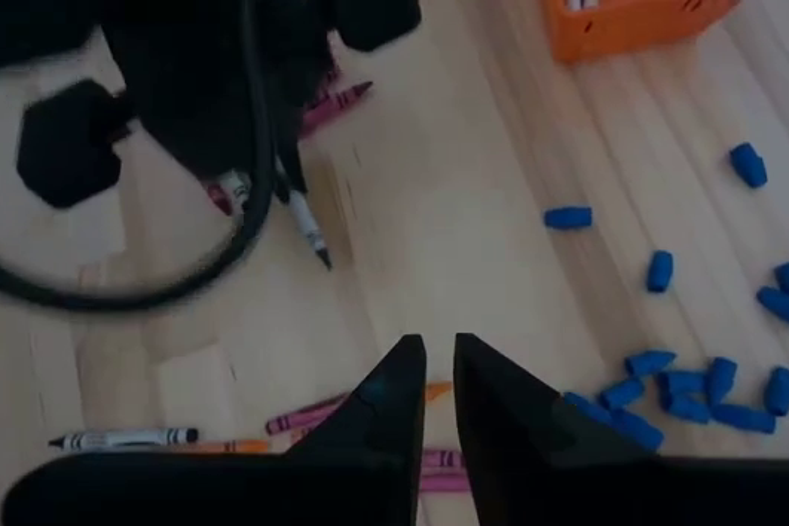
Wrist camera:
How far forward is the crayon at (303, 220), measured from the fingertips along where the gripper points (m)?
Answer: 0.175 m.
